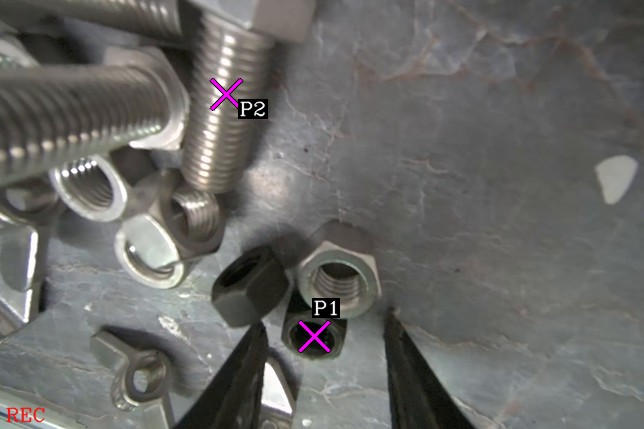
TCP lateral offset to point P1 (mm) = 2 to the left
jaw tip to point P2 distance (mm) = 81
